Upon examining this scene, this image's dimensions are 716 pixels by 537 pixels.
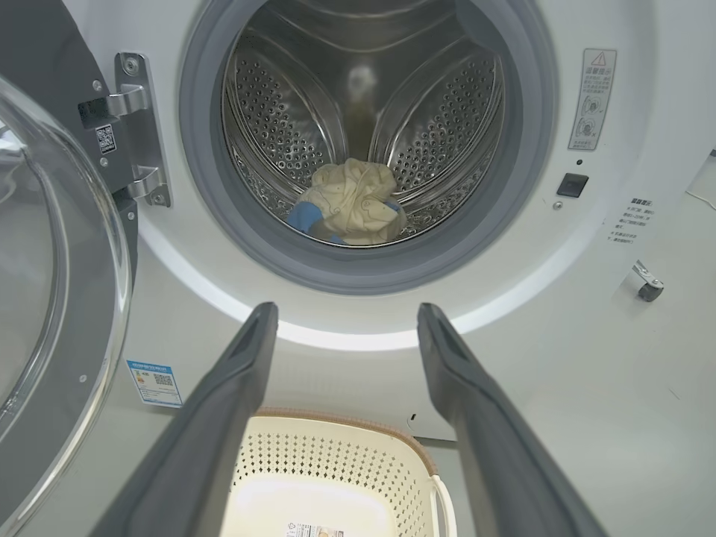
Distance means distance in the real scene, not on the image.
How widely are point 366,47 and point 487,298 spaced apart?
44.8 cm

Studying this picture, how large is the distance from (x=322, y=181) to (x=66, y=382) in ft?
1.30

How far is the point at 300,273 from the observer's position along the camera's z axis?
0.42 metres

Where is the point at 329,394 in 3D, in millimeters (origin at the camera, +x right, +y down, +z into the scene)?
(-42, 186, 535)

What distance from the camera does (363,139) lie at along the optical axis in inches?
26.25

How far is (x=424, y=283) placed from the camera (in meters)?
0.42

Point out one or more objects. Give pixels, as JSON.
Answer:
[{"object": "steel drum", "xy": [272, 112]}]

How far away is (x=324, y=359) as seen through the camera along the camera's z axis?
485 mm

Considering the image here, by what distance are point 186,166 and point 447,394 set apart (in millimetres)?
344

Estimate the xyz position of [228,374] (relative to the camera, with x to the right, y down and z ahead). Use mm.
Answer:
(-30, 25, 83)

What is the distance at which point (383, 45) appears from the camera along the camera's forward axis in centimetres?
58.3

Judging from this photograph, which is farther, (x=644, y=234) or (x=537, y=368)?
(x=537, y=368)

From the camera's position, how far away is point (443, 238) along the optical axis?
1.351 ft

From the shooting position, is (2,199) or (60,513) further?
(60,513)

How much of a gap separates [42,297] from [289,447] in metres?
0.38

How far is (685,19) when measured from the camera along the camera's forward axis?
9.66 inches

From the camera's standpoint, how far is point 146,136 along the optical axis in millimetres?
320
